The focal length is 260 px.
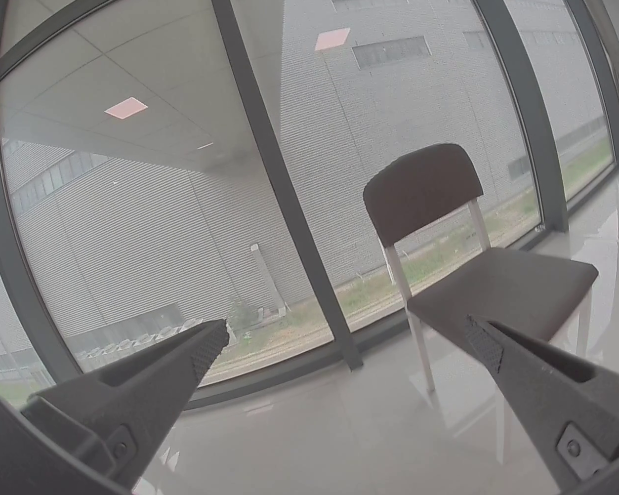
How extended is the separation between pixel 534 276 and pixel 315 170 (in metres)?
0.876

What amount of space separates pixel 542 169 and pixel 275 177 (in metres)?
1.539

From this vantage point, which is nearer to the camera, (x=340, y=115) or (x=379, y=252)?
(x=340, y=115)

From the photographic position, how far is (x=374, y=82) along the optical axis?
0.989 m

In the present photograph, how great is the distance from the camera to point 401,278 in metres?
0.698

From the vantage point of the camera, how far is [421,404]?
2.609ft

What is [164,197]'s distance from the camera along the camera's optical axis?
3.227 feet

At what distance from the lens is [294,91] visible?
0.966 m

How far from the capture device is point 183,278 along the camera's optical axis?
3.507 ft

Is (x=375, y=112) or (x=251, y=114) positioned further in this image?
(x=375, y=112)

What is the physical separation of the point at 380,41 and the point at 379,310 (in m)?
1.326

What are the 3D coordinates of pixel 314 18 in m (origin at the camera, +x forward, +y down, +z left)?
(0.884, -1.045, 0.001)

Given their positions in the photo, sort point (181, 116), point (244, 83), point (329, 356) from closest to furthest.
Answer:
point (244, 83) → point (181, 116) → point (329, 356)

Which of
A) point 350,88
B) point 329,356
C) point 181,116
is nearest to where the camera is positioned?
point 181,116

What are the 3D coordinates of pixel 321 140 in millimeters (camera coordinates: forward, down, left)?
(1030, -458, -46)

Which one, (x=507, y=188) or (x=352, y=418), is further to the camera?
(x=507, y=188)

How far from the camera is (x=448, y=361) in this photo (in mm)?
904

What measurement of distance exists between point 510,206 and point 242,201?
57.68 inches

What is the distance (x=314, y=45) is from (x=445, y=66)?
71.0cm

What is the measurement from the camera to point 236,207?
1.036 m

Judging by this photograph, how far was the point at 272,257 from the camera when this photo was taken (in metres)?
1.101

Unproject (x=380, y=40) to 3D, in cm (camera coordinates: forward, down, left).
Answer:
(93.8, -98.3, -32.6)

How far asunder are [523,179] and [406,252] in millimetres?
929
